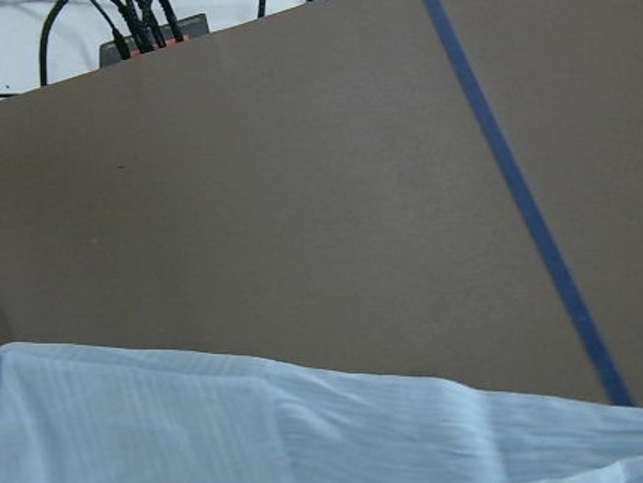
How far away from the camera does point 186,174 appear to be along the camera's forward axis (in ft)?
1.360

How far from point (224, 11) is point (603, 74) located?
0.333 metres

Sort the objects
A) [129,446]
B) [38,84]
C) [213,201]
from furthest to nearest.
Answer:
[38,84], [213,201], [129,446]

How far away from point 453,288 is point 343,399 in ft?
0.269

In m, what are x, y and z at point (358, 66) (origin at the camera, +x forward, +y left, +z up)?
(0.435, -0.023, 0.108)

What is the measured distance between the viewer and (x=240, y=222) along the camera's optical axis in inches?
15.60

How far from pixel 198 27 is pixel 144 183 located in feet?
0.729

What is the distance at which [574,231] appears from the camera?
371mm

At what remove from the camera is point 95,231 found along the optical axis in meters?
0.405

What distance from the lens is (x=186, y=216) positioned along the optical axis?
0.402 metres

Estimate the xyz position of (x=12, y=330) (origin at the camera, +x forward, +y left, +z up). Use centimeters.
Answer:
(38.3, 17.3, -5.0)

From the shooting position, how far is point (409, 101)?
16.53 inches

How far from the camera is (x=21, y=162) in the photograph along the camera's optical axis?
432mm

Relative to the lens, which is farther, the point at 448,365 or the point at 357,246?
the point at 357,246

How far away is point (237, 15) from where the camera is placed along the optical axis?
1.987ft

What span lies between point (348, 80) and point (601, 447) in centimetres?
25.2

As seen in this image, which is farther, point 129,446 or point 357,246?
point 357,246

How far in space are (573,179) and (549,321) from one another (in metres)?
0.085

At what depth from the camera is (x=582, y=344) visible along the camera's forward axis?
34.4 cm

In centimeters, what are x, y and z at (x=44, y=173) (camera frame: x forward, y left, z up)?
(42.7, 17.0, 4.2)

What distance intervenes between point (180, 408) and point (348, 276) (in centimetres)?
11.2

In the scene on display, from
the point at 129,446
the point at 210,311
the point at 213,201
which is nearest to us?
the point at 129,446
